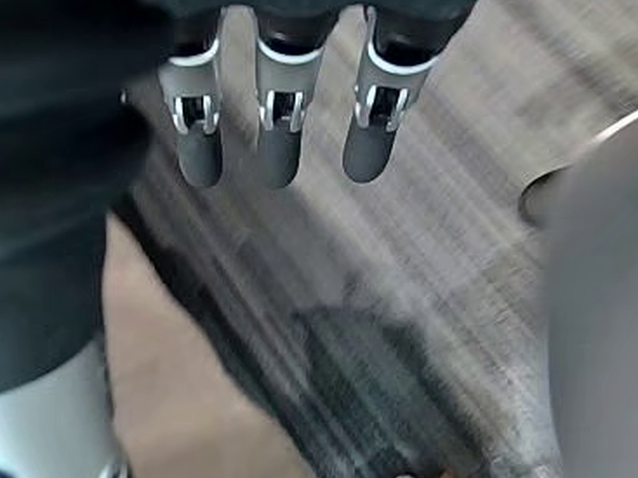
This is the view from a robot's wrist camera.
Q1. What is the distance between the camera and the point at (285,299)? Answer in mm.
A1. 741

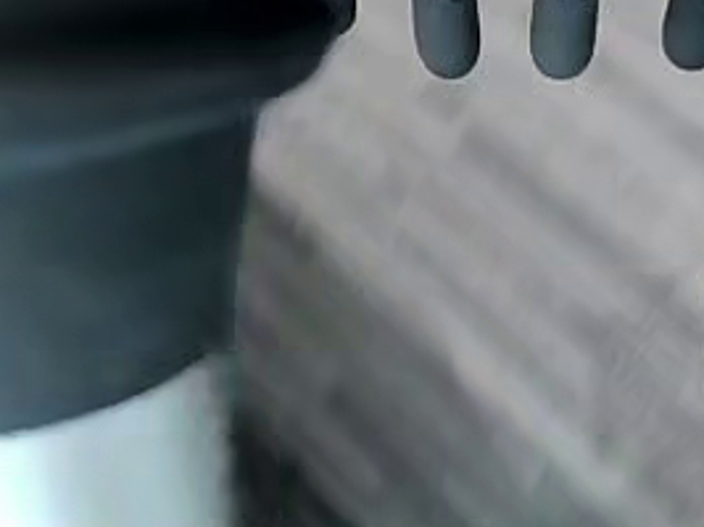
Q2. What is the distance between the camera and the point at (220,151)? Answer in mm.
A2. 73

